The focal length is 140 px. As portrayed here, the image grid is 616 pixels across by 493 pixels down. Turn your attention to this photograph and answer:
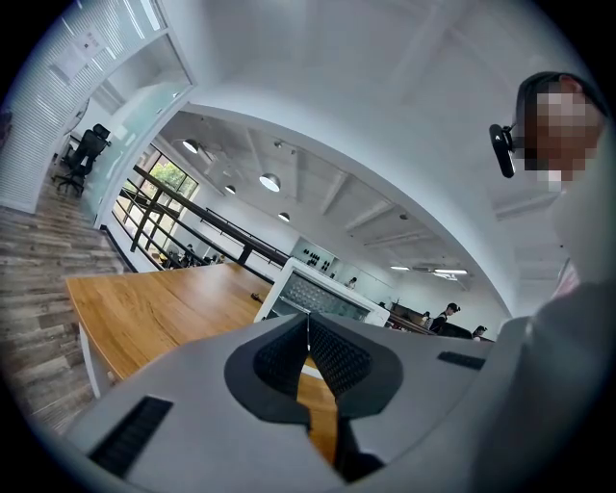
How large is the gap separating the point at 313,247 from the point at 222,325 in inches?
237.45

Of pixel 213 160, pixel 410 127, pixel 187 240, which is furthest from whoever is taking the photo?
pixel 187 240

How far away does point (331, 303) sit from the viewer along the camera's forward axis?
1.539ft

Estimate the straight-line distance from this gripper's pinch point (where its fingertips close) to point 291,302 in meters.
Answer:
0.384

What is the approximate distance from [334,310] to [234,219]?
21.672 ft

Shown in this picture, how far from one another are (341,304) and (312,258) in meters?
5.844

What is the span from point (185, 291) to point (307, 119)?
6.089ft

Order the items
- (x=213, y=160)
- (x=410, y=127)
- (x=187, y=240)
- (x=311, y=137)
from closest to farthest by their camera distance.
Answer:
(x=311, y=137) → (x=410, y=127) → (x=213, y=160) → (x=187, y=240)

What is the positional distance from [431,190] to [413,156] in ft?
1.573

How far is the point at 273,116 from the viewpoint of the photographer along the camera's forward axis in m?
1.304

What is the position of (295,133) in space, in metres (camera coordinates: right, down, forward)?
(-0.119, -1.163, 1.314)

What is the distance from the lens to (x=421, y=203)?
4.339 ft

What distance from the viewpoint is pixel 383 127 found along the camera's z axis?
142.8 cm

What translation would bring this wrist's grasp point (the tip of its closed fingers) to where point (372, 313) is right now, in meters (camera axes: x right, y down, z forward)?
(0.220, 0.193, 0.351)

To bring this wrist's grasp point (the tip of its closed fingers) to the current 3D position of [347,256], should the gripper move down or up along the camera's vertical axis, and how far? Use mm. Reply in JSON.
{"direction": "down", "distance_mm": 510}

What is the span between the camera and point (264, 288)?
897 mm

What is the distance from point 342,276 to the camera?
596.0 cm

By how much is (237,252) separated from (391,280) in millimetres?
7229

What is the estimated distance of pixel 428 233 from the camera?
3.627 metres

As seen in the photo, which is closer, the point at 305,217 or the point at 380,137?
the point at 380,137

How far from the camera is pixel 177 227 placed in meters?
5.751

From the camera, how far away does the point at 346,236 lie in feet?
20.686

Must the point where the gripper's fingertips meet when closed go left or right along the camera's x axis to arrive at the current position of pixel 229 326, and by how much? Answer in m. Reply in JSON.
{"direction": "left", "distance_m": 0.242}

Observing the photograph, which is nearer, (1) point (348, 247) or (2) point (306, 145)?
(2) point (306, 145)

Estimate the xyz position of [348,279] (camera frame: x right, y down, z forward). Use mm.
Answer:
(1768, 1536, 5960)

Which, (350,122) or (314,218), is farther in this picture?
(314,218)

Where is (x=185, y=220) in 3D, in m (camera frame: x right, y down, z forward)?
(-6.081, -1.183, 5.961)
